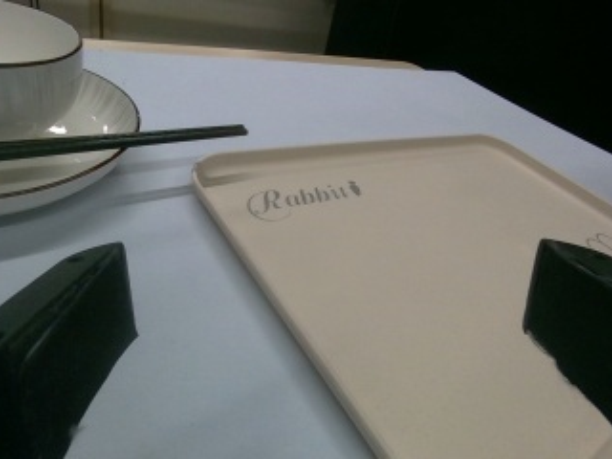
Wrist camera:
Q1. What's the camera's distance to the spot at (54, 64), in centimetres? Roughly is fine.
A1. The camera is 20 centimetres from the spot at (54, 64).

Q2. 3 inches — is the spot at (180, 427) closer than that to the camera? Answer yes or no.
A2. no

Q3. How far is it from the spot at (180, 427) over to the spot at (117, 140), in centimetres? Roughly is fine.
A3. Best guess: 15 centimetres.

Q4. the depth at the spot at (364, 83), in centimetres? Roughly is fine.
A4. About 55 centimetres.

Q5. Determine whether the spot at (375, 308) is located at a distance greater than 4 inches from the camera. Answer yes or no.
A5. yes

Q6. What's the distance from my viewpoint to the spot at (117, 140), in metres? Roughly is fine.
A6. Looks like 0.22 metres.

